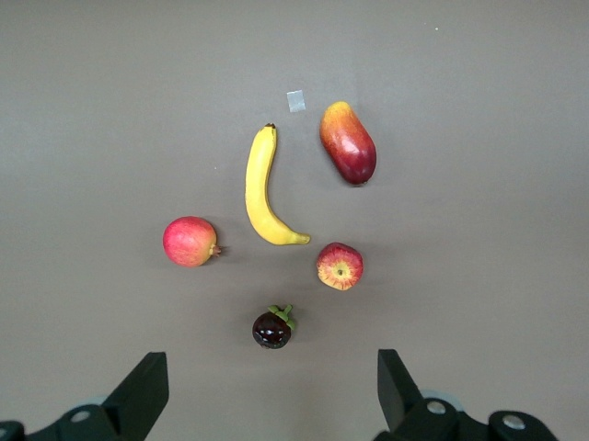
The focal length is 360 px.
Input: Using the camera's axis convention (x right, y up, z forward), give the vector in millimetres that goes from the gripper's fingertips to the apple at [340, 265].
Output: (73, 2, 351)
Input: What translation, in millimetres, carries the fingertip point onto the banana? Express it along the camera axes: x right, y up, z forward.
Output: (-35, 62, 373)
